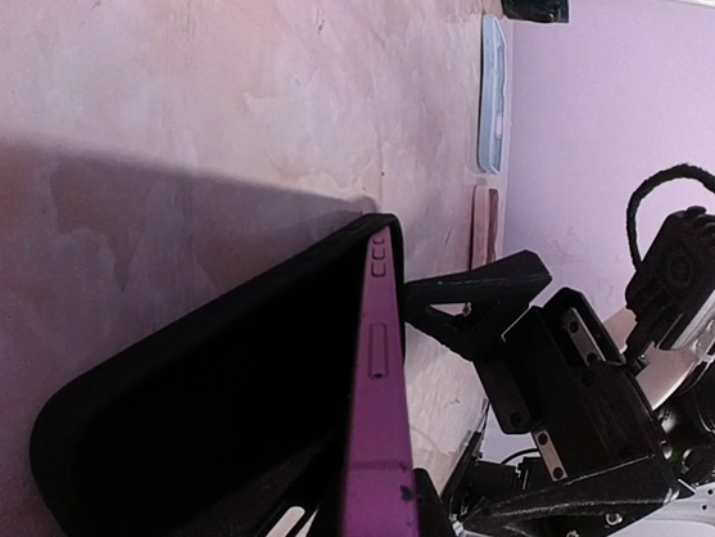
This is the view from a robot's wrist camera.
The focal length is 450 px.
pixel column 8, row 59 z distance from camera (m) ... 0.048
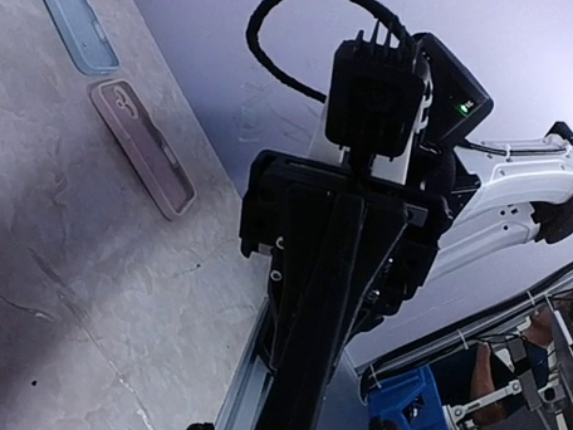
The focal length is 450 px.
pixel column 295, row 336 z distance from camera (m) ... 0.107
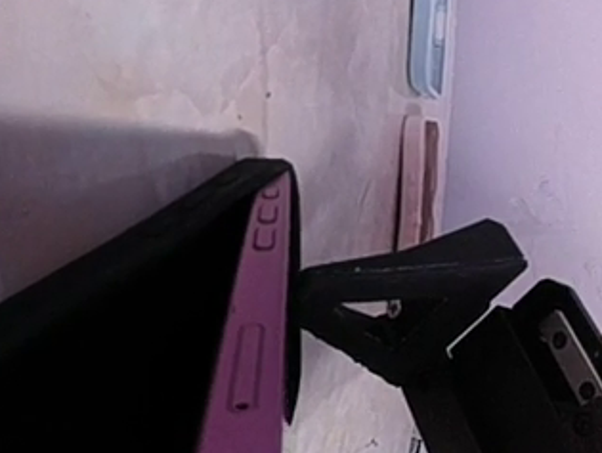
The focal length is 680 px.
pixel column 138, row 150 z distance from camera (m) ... 0.118
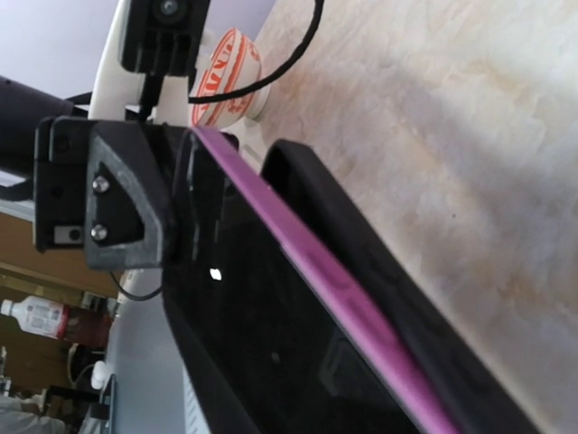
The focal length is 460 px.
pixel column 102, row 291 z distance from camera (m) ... 1.588
